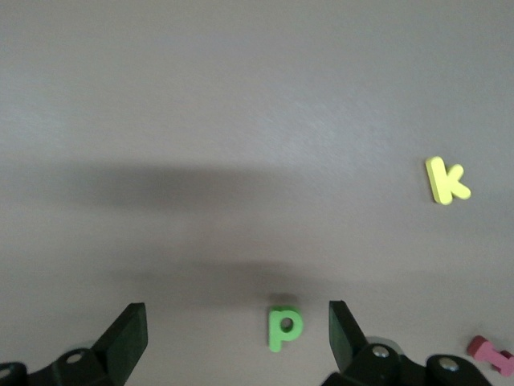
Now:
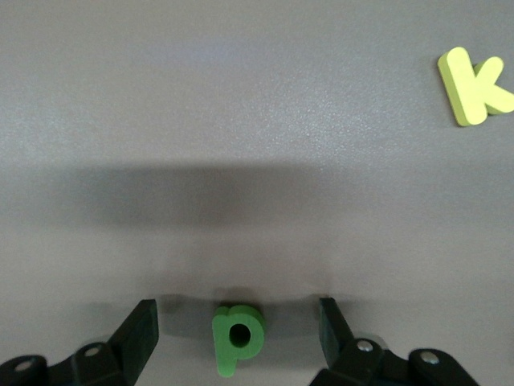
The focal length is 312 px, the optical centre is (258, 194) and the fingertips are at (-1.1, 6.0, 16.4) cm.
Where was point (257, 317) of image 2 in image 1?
[298, 312]
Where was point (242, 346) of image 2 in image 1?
[287, 332]
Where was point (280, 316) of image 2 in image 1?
[304, 309]
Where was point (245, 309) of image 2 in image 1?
[290, 307]
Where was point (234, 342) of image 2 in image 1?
[282, 328]
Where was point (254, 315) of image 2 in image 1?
[296, 311]
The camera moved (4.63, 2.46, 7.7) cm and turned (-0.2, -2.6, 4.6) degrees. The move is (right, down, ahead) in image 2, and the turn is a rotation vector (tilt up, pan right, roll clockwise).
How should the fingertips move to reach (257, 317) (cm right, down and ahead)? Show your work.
In image 1: (298, 312)
Lens distortion: small
Corrected for the turn = (298, 312) rotated by (0.2, 2.6, -4.6) degrees = (322, 307)
Disparity in x = 322 − 257 = 65 px
Pixels from centre = 322 − 258 = 64 px
Depth = (focal length × move right − pixels from centre × move ahead) / disparity = (312 × 4.63 − 64 × 7.7) / 65 = (1444.56 − 492.8) / 65 = 951.76 / 65 = 14.6 cm
Right of the camera = (x − centre x) × depth / focal length = (257 − 258) × 14.6 / 312 = 0.0 cm
Down from the camera = (y − centre y) × depth / focal length = (317 − 194) × 14.6 / 312 = 5.8 cm
From the fingertips = (right, down, depth) − fingertips = (0.0, 5.8, 14.6) − (-1.1, 6.0, 16.4) = (1.1, -0.2, -1.8) cm
Would closing now pinch that exact spot? yes
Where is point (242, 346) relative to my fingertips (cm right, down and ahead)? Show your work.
In image 1: (287, 332)
Lens distortion: small
Corrected for the turn = (287, 332) rotated by (0.2, 2.6, -4.6) degrees = (312, 328)
Disparity in x = 312 − 242 = 70 px
Pixels from centre = 312 − 258 = 54 px
Depth = (focal length × move right − pixels from centre × move ahead) / disparity = (312 × 4.63 − 54 × 7.7) / 70 = (1444.56 − 415.8) / 70 = 1028.76 / 70 = 14.7 cm
Right of the camera = (x − centre x) × depth / focal length = (242 − 258) × 14.7 / 312 = -0.8 cm
Down from the camera = (y − centre y) × depth / focal length = (346 − 194) × 14.7 / 312 = 7.2 cm
From the fingertips = (right, down, depth) − fingertips = (-0.8, 7.2, 14.7) − (-1.1, 6.0, 16.4) = (0.3, 1.2, -1.7) cm
Would closing now pinch that exact spot? maybe
